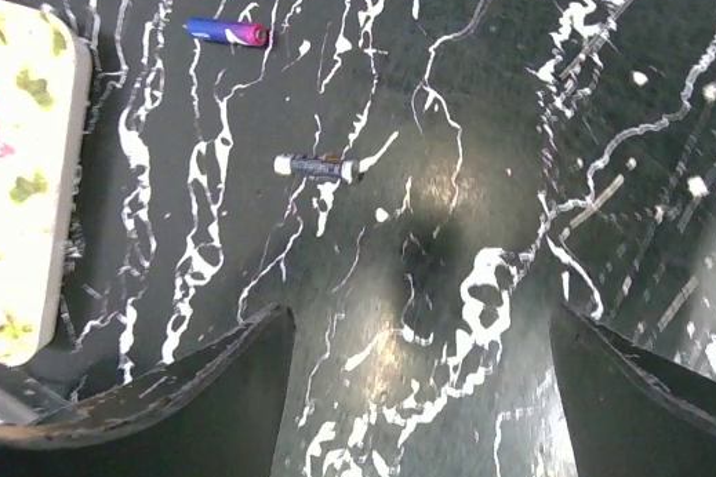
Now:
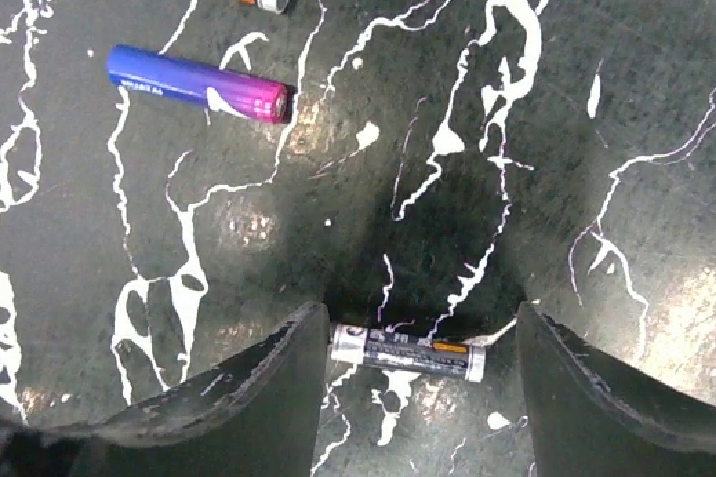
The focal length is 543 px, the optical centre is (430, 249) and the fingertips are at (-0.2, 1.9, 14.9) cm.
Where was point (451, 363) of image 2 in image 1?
[333, 168]
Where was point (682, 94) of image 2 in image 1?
out of view
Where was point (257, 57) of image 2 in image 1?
[254, 15]
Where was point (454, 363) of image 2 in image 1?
[335, 168]
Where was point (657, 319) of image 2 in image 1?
[468, 137]
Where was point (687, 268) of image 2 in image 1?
[481, 101]
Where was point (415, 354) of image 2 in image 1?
[317, 165]
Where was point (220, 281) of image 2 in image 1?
[238, 139]
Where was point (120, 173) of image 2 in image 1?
[195, 85]
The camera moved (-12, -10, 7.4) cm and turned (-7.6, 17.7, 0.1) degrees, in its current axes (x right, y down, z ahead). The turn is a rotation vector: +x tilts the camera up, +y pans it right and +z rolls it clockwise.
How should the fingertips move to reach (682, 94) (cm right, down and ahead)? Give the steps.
Same point in image 1: out of view, so can't triangulate
Depth ≈ 13.7 cm
Right of the camera = (x - centre x) * depth / focal length = (682 - 430) * 13.7 / 543 = 6.4 cm
Down from the camera = (y - centre y) * depth / focal length = (94 - 249) * 13.7 / 543 = -3.9 cm
Offset = (right, down, depth) - fingertips = (6.4, -3.9, 13.7) - (-0.2, 1.9, 14.9) = (6.6, -5.8, -1.2) cm
If I closed now, would that point be between the fingertips? no
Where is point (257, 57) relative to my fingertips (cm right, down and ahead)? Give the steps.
Same point in image 1: (254, 15)
Lens distortion: small
Without the rotation = (254, 15) rotated by (7.6, -17.7, -0.1) degrees = (15, -129)
Parallax in x = 15 - 257 = -242 px
Pixels from centre = 15 - 430 = -415 px
Depth = (focal length * move right - pixels from centre * move ahead) / parallax = (543 * (-12) - (-415) * 7.4) / (-242) = (-6516 - (-3071)) / (-242) = -3445 / (-242) = 14.2 cm
Right of the camera = (x - centre x) * depth / focal length = (257 - 430) * 14.2 / 543 = -4.5 cm
Down from the camera = (y - centre y) * depth / focal length = (57 - 249) * 14.2 / 543 = -5.0 cm
Offset = (right, down, depth) - fingertips = (-4.5, -5.0, 14.2) - (-0.2, 1.9, 14.9) = (-4.3, -6.9, -0.7) cm
If I closed now, would that point be between the fingertips? no
